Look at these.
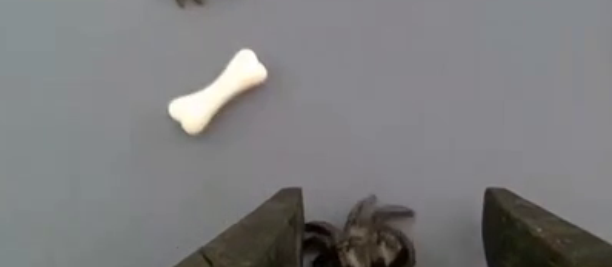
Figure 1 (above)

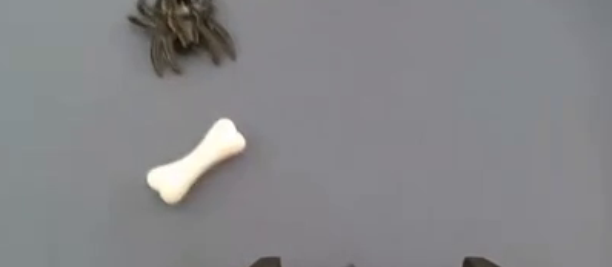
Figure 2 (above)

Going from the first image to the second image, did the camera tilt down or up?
up
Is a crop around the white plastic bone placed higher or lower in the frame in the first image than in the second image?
higher
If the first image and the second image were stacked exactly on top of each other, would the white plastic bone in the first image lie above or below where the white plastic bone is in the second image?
above
